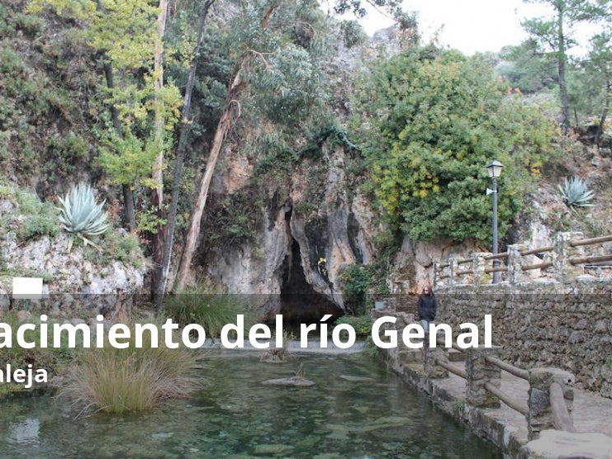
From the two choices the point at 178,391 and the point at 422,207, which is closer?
the point at 178,391

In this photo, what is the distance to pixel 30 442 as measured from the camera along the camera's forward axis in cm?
640

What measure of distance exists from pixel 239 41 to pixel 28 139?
267 inches

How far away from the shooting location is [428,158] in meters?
17.4

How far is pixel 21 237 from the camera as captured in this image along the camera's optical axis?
41.3 ft

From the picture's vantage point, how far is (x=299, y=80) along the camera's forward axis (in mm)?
17657

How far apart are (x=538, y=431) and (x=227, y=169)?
1839 cm

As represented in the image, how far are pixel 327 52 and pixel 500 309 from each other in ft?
33.8

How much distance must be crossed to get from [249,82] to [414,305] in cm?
869

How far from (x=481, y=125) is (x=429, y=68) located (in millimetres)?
2541

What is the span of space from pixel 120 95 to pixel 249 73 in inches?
160

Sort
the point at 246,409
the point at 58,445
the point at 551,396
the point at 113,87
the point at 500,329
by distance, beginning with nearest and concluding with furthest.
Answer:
the point at 551,396 < the point at 58,445 < the point at 246,409 < the point at 500,329 < the point at 113,87

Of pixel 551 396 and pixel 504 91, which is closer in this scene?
pixel 551 396

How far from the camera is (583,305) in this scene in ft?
28.7

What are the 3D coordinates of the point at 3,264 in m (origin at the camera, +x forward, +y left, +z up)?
(12.03, 6.18, -0.72)

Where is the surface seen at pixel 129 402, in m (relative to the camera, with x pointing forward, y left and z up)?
(7.70, 2.30, -2.25)

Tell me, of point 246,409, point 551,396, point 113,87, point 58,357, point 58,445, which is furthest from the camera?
point 113,87

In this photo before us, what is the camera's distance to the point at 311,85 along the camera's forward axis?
1774 cm

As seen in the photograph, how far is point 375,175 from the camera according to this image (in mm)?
18887

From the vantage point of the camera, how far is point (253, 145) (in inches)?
817

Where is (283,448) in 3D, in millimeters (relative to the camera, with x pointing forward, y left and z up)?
(6457, 243, -2380)

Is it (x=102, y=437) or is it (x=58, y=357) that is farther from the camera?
(x=58, y=357)

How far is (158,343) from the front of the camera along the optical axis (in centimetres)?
896
